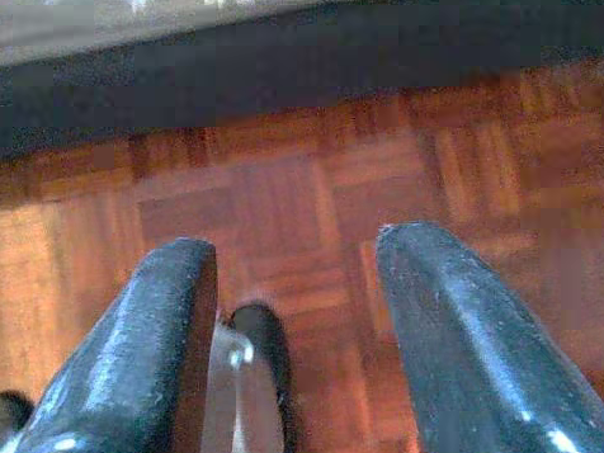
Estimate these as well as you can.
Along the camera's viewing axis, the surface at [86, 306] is 0.682 m out.
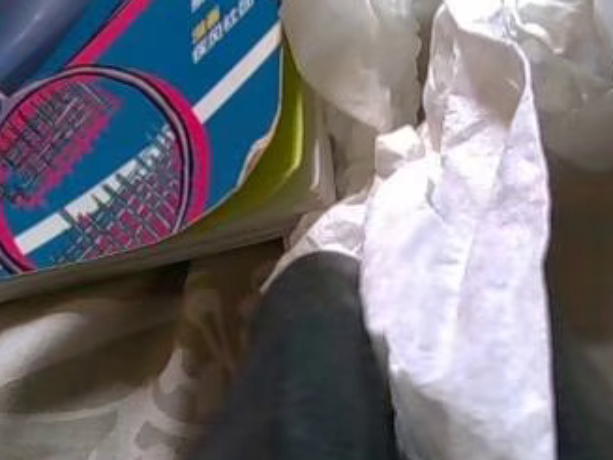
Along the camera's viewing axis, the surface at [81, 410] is 0.109 m out.
